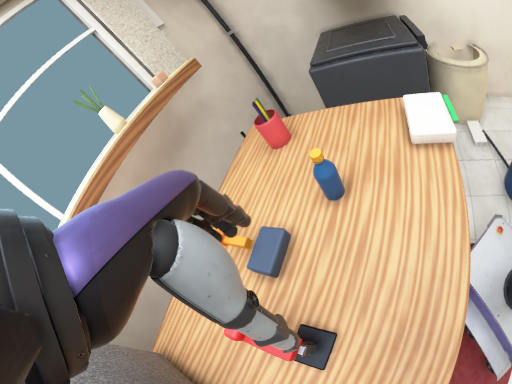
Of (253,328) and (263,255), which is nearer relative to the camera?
(253,328)

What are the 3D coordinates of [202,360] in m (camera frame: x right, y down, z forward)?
(-0.171, 0.539, 0.518)

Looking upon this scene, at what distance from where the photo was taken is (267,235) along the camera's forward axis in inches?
23.94

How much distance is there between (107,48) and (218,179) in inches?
45.76

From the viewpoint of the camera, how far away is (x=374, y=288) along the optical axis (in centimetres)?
41.0

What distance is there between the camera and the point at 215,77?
1468mm

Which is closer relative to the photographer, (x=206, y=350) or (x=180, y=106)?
(x=206, y=350)

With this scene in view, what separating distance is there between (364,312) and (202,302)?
0.439m

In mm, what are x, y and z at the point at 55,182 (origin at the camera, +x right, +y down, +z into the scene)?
(-897, -43, 653)

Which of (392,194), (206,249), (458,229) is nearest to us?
(206,249)

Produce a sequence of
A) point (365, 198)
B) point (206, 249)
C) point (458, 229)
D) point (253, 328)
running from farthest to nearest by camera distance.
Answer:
point (365, 198) → point (458, 229) → point (253, 328) → point (206, 249)

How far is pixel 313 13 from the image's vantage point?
1241mm

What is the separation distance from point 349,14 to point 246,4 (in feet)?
2.815

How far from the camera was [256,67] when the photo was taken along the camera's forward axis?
1798mm

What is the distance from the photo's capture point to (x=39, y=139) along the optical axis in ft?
1.886

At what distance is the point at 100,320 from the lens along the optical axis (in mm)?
63

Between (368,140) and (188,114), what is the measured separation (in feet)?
3.627

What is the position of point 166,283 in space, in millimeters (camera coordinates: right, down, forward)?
(-55, 56, 115)

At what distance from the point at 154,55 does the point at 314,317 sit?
1427mm

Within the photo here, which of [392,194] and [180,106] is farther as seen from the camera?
[180,106]

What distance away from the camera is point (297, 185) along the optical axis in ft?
2.380

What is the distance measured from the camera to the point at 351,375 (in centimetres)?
31.4

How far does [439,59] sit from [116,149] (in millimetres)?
1996
